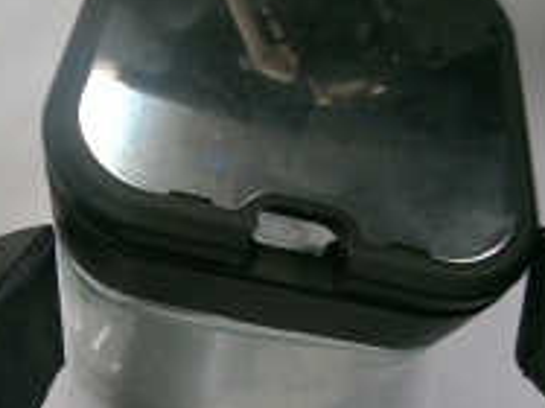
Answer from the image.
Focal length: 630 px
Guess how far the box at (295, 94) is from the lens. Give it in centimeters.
10.1
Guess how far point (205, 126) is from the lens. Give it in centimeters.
8.1
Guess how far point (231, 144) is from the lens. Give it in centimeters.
8.1
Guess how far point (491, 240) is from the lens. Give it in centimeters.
9.5
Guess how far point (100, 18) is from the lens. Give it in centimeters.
8.8
